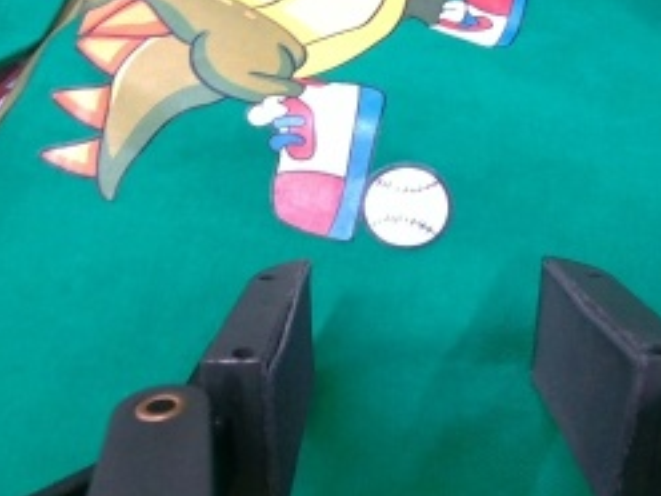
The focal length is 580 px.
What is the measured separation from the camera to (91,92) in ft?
0.495

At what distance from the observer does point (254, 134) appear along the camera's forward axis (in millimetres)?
138

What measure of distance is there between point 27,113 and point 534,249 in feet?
0.410

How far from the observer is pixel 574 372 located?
82 mm

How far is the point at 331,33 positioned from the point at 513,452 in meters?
0.116

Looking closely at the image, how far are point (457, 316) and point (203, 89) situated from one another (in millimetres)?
85

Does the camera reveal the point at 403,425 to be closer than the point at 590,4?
Yes

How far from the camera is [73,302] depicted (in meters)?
0.117

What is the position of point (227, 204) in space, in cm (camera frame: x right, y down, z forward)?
(-2.2, -0.9, 12.8)

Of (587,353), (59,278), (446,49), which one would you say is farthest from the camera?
(446,49)

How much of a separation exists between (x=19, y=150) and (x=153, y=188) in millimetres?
37

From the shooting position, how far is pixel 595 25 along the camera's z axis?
0.504 ft

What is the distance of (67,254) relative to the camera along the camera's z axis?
0.405ft

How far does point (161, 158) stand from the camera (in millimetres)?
136

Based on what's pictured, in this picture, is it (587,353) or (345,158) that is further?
(345,158)

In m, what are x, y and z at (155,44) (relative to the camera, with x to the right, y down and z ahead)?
(-0.046, -0.054, 0.160)

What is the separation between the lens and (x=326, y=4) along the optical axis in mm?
164

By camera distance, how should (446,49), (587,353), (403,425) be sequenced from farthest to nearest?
1. (446,49)
2. (403,425)
3. (587,353)

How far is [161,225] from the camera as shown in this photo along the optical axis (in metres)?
0.126

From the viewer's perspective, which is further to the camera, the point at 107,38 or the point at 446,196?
the point at 107,38

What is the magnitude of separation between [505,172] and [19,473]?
0.108 m

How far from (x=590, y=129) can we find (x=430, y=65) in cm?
4.3

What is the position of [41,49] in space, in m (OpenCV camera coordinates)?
(-0.078, -0.053, 0.164)
